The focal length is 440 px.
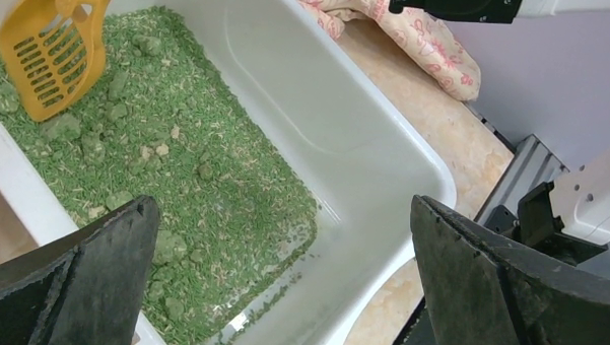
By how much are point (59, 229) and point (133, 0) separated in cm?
34.4

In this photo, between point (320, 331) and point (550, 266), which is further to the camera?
point (320, 331)

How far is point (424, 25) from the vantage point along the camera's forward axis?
730 mm

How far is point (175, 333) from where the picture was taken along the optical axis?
1.249ft

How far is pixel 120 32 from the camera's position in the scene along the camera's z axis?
1.577ft

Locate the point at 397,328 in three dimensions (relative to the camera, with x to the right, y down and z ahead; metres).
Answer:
(0.100, 0.169, 0.492)

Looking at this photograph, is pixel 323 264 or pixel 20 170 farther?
pixel 323 264

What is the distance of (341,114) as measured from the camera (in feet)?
1.506

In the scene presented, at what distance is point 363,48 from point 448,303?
0.634 m

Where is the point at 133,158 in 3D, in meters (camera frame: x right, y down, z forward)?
(-0.171, -0.014, 0.429)

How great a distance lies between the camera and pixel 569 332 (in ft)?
0.227

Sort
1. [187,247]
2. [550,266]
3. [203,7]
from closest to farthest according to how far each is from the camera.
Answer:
1. [550,266]
2. [187,247]
3. [203,7]

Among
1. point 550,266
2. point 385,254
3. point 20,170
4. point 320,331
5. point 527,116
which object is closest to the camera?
point 550,266

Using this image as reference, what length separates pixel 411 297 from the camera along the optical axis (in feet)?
1.705

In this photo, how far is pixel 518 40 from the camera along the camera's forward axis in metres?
0.732

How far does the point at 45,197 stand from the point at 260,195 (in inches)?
10.06

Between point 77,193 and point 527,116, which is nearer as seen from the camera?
point 77,193

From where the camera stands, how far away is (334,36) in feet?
2.129

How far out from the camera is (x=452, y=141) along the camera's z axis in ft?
2.270

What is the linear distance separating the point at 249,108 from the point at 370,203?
185 mm

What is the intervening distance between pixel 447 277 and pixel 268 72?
411 mm

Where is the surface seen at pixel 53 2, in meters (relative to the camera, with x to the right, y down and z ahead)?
(-0.223, -0.150, 0.367)

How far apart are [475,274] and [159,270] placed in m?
0.341
